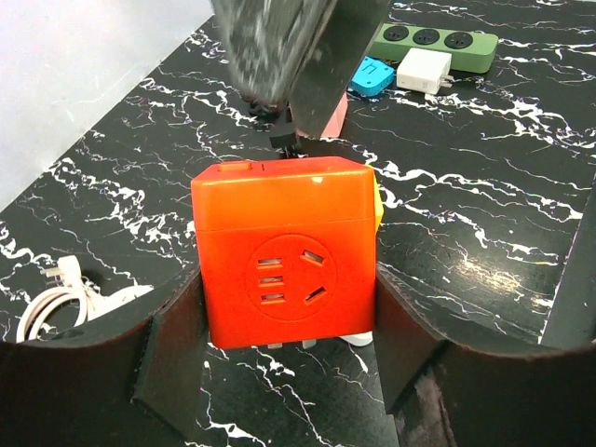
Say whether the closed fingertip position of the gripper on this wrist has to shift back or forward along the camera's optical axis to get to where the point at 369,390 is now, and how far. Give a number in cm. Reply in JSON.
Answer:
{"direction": "forward", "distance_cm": 17.1}

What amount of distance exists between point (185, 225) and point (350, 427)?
29.9 centimetres

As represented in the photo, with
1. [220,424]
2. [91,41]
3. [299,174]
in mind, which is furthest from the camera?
[91,41]

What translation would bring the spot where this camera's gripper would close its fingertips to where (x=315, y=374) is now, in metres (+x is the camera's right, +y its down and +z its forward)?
(0.017, 0.118, 0.188)

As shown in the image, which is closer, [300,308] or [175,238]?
[300,308]

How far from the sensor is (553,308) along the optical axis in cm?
32.7

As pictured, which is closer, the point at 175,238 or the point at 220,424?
the point at 220,424

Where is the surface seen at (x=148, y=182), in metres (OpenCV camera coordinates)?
(-0.216, -0.064, 0.519)

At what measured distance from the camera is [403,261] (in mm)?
378

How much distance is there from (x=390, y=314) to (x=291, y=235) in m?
0.04

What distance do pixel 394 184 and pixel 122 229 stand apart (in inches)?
14.03

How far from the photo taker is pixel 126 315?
9.0 centimetres

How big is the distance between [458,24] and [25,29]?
63.1 centimetres

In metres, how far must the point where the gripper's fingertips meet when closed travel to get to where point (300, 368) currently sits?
0.23

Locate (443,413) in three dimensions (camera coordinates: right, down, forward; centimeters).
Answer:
(3.1, 4.1, 7.8)

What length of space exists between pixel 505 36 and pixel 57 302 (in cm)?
70.3

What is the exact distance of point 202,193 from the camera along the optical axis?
109 mm

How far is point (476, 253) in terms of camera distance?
36.5 centimetres

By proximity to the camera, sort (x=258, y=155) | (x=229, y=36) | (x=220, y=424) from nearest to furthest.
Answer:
(x=229, y=36) → (x=220, y=424) → (x=258, y=155)

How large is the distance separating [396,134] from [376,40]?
16.9 centimetres

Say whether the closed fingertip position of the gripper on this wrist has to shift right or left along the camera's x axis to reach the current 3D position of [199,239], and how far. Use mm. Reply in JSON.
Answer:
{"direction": "left", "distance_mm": 30}

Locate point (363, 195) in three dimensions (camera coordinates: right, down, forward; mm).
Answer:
(20, -10, 114)

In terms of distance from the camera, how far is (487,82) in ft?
1.59

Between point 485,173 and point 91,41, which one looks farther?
point 91,41

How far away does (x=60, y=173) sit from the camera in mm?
572

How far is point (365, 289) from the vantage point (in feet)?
0.41

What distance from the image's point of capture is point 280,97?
0.09 meters
